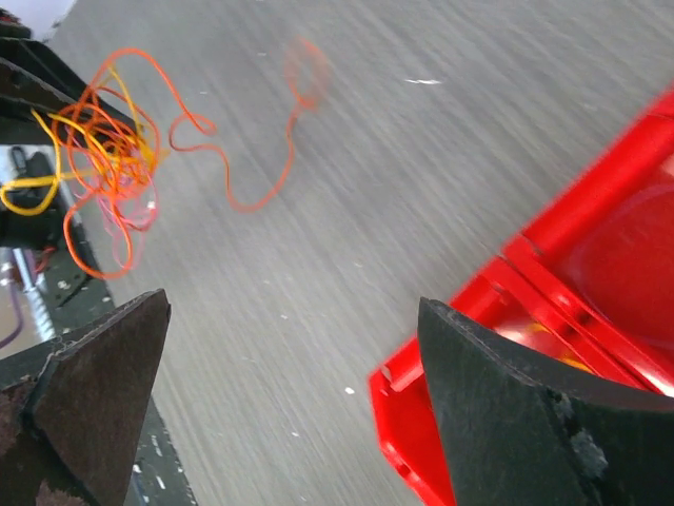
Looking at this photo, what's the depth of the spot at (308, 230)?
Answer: It's 37.8 centimetres away.
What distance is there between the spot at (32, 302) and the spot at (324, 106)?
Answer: roughly 43.6 centimetres
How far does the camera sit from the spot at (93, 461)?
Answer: Maybe 9.4 centimetres.
